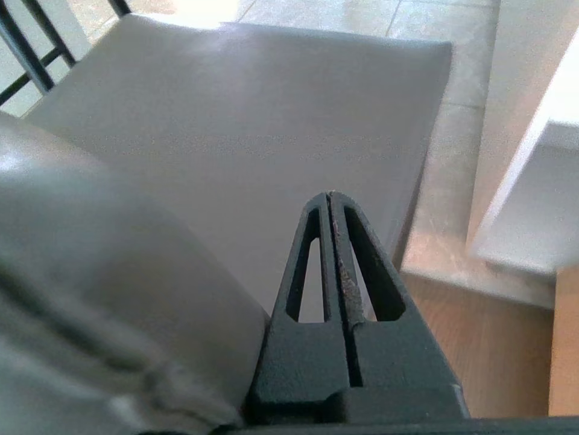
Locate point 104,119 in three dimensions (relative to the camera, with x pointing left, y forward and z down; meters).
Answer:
(0.158, 0.335, -0.084)

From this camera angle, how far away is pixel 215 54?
1.175ft

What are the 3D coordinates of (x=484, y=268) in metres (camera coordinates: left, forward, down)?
(-0.426, 0.835, 0.111)

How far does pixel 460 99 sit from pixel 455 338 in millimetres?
698

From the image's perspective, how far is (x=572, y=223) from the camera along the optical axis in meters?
0.74

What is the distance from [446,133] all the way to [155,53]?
0.90 m

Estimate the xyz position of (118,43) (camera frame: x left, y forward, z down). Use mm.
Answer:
(165, 379, -168)

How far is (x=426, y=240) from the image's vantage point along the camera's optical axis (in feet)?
2.94

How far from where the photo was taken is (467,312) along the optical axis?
2.590ft

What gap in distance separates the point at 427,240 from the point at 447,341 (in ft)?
0.76

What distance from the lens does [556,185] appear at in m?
0.79

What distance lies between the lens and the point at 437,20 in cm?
133.1

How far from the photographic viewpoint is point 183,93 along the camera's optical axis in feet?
1.10

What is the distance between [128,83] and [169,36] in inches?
2.70

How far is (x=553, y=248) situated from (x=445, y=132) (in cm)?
46.0

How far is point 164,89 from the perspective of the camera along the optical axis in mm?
336

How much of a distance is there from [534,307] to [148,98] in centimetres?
80.9

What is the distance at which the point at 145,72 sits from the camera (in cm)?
34.6
